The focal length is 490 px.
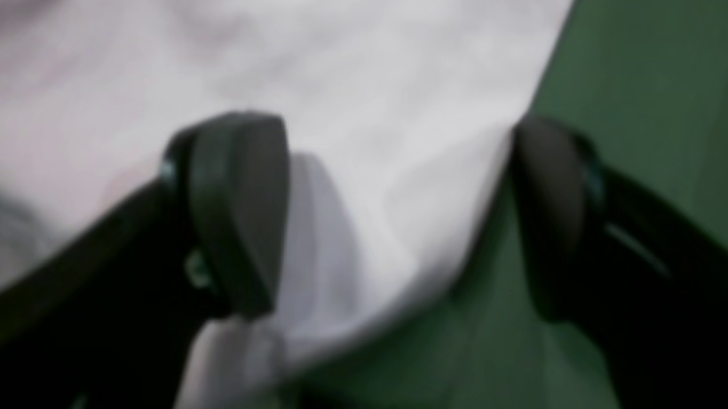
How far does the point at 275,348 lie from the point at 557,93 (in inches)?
3.66

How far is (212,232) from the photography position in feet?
0.267

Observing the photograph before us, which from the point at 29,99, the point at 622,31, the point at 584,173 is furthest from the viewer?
the point at 29,99

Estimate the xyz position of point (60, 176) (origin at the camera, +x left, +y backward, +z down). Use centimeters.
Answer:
(8.3, -14.0, -0.8)

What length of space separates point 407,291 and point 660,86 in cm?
7.4

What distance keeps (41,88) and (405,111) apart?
105 millimetres

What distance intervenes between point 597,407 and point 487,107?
76 mm

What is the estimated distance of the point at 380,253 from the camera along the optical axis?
0.118 m

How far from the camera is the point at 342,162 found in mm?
123

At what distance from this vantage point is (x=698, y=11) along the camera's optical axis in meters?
0.098

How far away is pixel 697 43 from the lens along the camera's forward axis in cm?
9.9

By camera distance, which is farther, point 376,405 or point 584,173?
point 376,405

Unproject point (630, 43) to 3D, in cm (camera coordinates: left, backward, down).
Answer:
(-5.9, -10.3, -3.6)

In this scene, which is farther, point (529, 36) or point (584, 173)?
point (529, 36)

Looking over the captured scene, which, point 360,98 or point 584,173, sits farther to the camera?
point 360,98

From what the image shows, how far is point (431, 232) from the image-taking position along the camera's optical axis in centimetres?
11.4

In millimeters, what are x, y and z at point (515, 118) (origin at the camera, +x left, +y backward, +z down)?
(-35, -110, -20)

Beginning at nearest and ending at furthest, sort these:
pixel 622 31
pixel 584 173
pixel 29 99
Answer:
pixel 584 173 < pixel 622 31 < pixel 29 99

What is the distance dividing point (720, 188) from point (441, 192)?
2.42 inches

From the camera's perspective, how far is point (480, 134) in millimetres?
112

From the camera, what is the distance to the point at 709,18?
98mm

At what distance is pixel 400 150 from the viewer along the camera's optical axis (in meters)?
0.119

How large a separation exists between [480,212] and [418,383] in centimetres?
4.7
